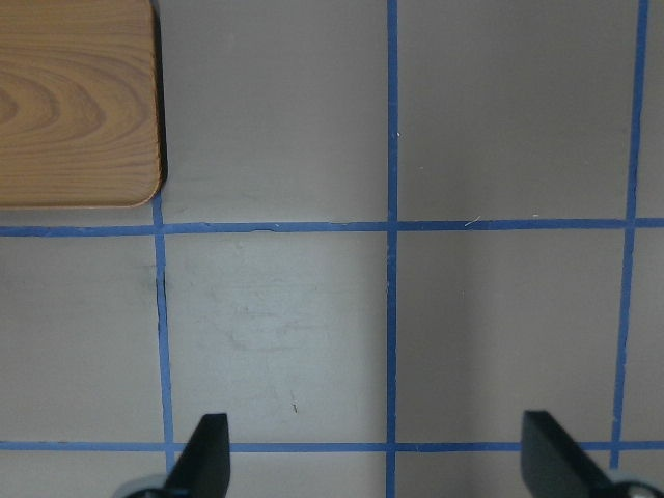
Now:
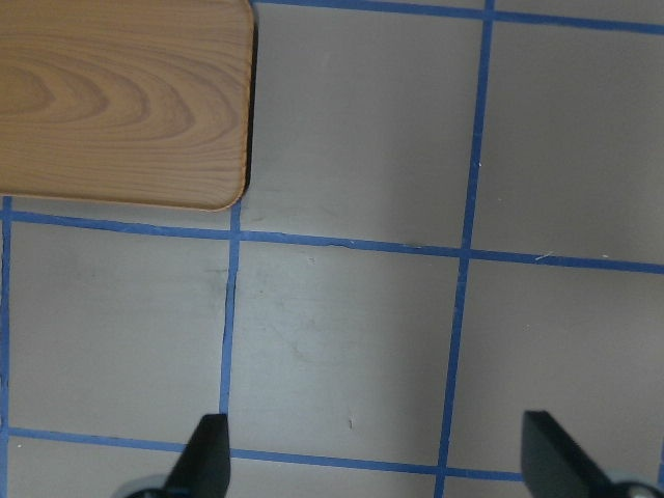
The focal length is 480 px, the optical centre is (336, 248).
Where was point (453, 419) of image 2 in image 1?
[398, 395]
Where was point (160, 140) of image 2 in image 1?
[73, 140]
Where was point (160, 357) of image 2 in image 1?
[98, 358]
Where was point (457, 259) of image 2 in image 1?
[384, 233]
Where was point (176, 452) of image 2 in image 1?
[129, 452]
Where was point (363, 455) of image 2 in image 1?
[311, 439]
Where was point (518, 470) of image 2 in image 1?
[468, 440]
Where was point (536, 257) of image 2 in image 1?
[466, 223]
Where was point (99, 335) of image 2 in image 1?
[35, 342]
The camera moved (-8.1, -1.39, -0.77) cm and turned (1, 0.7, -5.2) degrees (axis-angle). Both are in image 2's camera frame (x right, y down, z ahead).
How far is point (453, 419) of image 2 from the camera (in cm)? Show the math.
Same point in image 1: (398, 395)
Lens distortion: small
Without the rotation = (398, 395) rotated by (-1, -0.7, 5.2) degrees = (378, 409)
Shift in x = 378 − 453 = -75 px
Pixels from centre = 378 − 336 = 42 px
Depth = (focal length × move right − pixels from centre × move ahead) ÷ shift = (480 × (-8.1) − 42 × (-0.77)) ÷ (-75) = (-3888 − (-32.34)) ÷ (-75) = -3855.66 ÷ (-75) = 51.4 cm
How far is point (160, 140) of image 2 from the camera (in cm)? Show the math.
Same point in image 1: (73, 140)
Lens distortion: small
Without the rotation = (73, 140) rotated by (-1, -0.7, 5.2) degrees = (77, 124)
Shift in x = 77 − 160 = -83 px
Pixels from centre = 77 − 336 = -259 px
Depth = (focal length × move right − pixels from centre × move ahead) ÷ shift = (480 × (-8.1) − (-259) × (-0.77)) ÷ (-83) = (-3888 − 199.43) ÷ (-83) = -4087.43 ÷ (-83) = 49.2 cm
